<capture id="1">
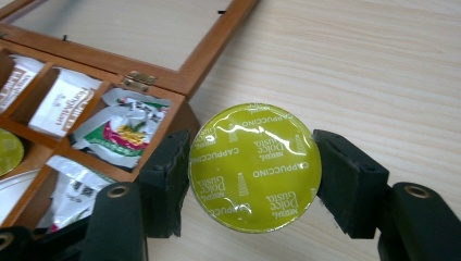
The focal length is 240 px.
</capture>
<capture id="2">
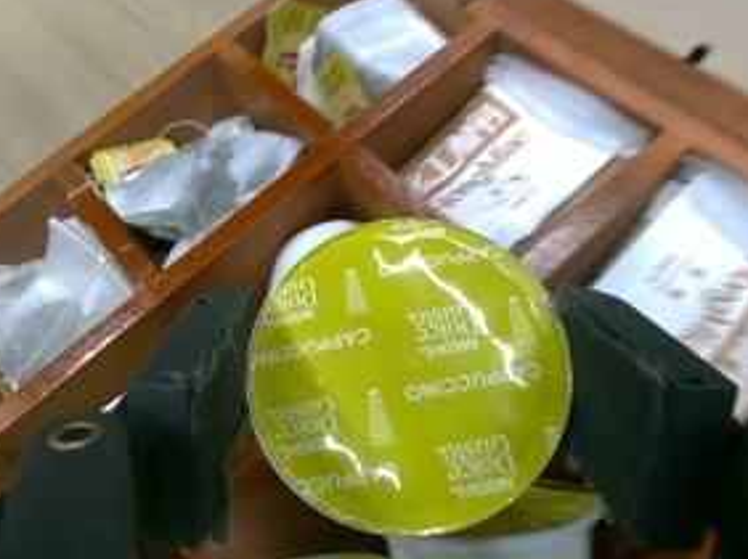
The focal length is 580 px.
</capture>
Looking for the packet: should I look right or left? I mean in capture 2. right
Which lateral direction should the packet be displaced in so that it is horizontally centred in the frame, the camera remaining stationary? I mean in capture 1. right
